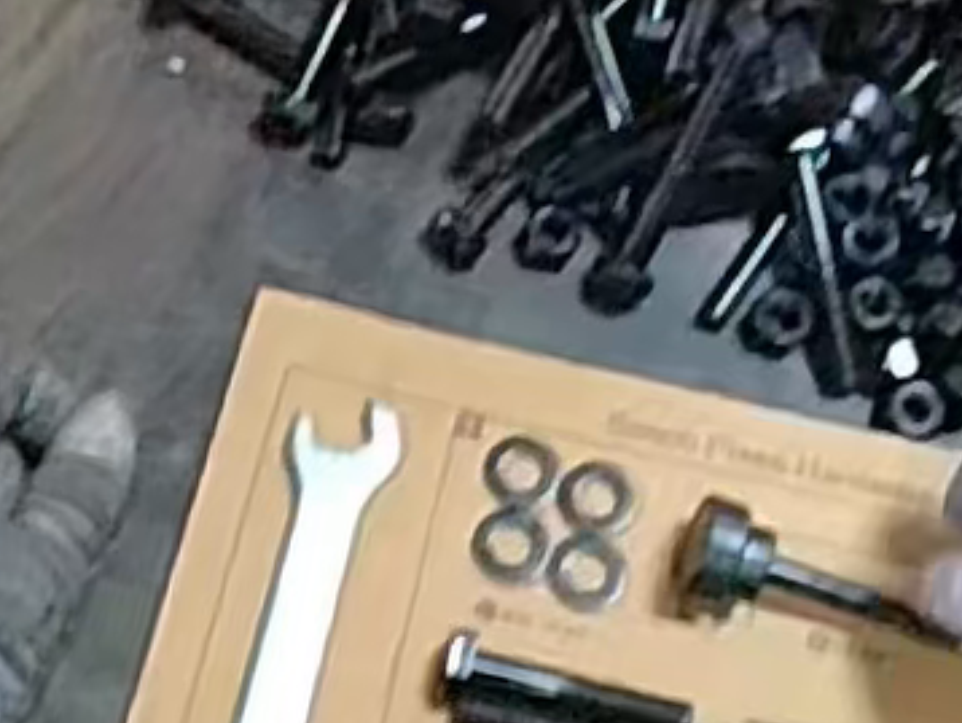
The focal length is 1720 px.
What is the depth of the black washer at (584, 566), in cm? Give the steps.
Edges: (584, 530), (584, 612)
Actual size ≈ 2.1 cm
Size in pixels = 612 − 530 = 82 px
Depth = focal length × actual size / size in pixels = 1720 × 2.1 / 82 = 44.0 cm
